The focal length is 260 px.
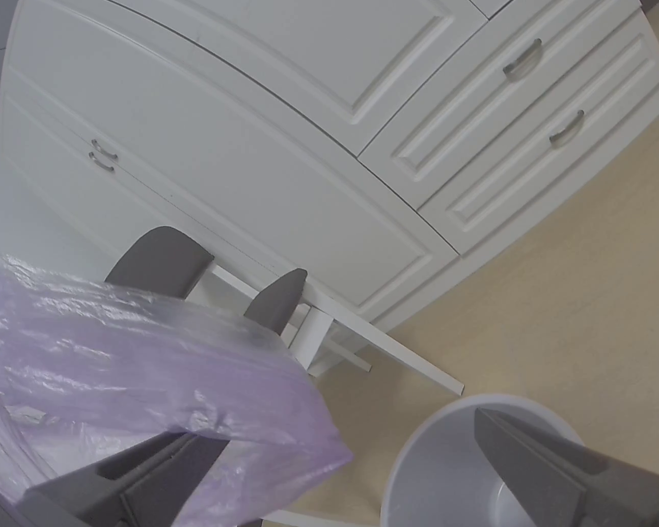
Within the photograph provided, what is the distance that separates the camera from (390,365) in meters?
0.746

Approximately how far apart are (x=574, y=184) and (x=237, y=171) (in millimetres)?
827

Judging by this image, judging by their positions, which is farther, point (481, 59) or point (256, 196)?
point (256, 196)

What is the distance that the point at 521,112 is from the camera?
0.427 meters

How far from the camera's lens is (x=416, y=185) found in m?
0.565

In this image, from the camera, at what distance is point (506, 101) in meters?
0.423

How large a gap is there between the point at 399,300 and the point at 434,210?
0.300 m

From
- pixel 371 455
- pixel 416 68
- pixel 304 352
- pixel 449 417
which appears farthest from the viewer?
pixel 371 455

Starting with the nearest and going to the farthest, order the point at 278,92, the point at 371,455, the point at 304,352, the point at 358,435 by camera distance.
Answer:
the point at 304,352
the point at 278,92
the point at 371,455
the point at 358,435

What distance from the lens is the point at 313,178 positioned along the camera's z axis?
0.595 metres

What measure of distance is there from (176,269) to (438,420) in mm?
659

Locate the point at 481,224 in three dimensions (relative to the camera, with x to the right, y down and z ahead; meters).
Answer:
(0.372, -0.100, 0.589)

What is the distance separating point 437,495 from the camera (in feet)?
0.816

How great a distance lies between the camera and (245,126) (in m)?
0.544

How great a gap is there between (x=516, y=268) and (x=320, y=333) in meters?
0.508

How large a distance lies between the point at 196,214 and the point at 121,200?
0.283 m

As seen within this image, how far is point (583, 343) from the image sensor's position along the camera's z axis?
0.325m

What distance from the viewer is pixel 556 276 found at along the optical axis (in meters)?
0.446

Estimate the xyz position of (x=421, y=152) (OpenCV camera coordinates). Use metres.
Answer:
(0.193, -0.238, 0.522)

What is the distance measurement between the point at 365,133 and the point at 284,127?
172 mm

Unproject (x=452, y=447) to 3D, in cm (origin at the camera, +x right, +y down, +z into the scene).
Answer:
(15.0, 22.5, 25.8)

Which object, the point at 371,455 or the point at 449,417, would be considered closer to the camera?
the point at 449,417

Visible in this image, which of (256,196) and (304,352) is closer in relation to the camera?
(304,352)
